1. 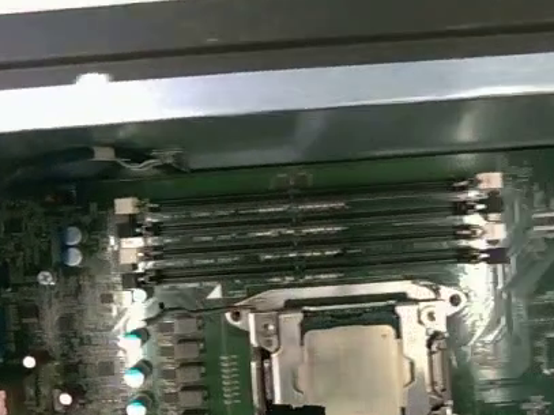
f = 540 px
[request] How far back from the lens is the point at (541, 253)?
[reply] About 23.6cm
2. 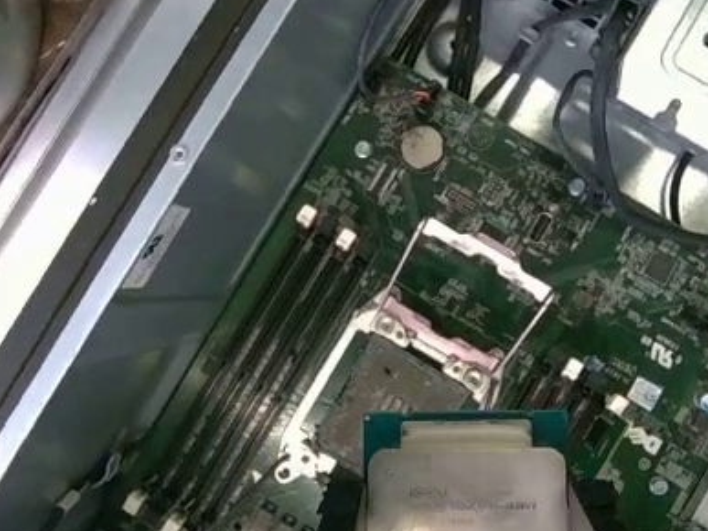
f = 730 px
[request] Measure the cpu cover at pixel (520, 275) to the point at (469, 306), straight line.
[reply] About 5.4cm
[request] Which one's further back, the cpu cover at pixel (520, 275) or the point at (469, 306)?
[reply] The point at (469, 306)
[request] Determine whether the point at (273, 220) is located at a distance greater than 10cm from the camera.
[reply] Yes
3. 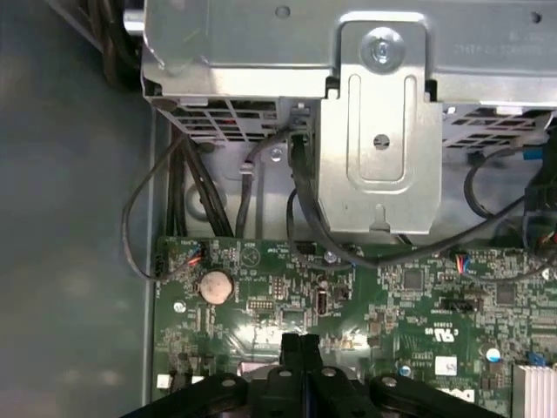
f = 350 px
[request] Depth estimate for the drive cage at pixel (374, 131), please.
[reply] About 13.6cm
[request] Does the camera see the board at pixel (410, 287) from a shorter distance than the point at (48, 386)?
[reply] No
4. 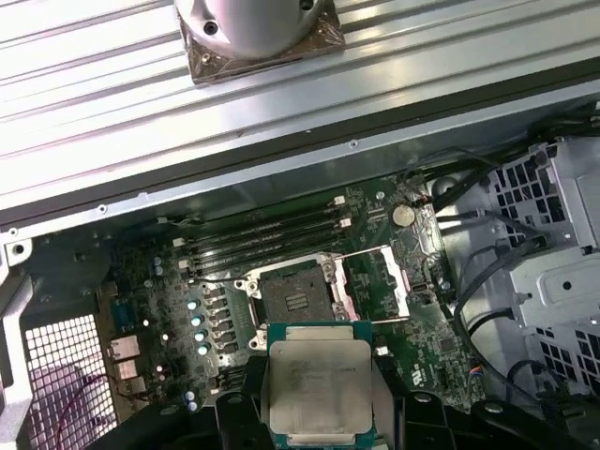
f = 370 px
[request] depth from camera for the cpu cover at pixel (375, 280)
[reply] About 33.8cm
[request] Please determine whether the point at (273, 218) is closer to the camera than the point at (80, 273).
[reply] No
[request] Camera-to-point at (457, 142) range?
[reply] About 28.1cm
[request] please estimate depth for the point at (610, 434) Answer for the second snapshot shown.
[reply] About 29.4cm
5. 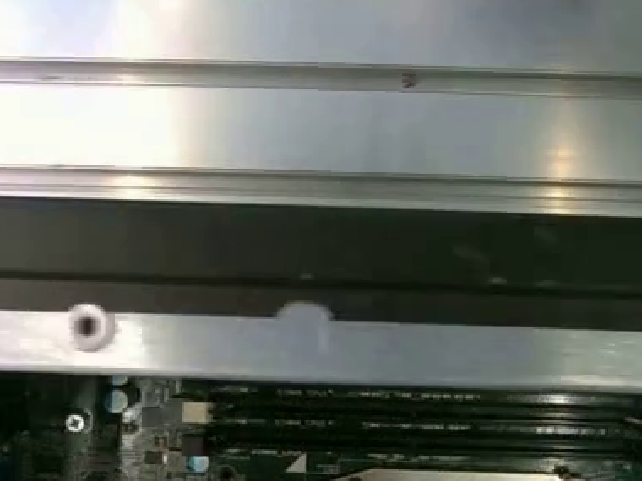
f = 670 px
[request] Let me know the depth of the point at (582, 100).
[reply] About 25.6cm
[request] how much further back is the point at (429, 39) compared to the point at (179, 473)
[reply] About 4.3cm
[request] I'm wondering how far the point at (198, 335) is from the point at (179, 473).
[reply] About 15.9cm
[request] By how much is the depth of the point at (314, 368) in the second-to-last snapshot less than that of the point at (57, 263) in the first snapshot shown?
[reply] 7.7cm
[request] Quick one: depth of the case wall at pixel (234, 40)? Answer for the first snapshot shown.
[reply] About 8.5cm
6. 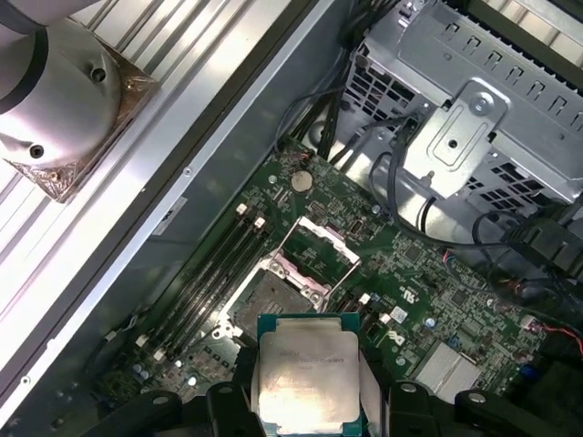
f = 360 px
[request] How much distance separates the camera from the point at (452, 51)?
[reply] About 26.4cm
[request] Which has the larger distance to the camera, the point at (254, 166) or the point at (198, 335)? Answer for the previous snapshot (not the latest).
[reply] The point at (254, 166)
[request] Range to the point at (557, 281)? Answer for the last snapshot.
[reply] About 26.3cm
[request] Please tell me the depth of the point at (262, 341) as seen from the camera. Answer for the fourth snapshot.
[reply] About 33.0cm
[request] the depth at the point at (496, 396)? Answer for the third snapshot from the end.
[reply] About 33.9cm
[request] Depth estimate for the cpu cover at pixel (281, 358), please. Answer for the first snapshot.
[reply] About 22.5cm
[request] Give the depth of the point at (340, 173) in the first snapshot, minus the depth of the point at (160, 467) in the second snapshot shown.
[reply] -11.2cm
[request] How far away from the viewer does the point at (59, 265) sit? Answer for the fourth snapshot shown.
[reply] About 23.9cm
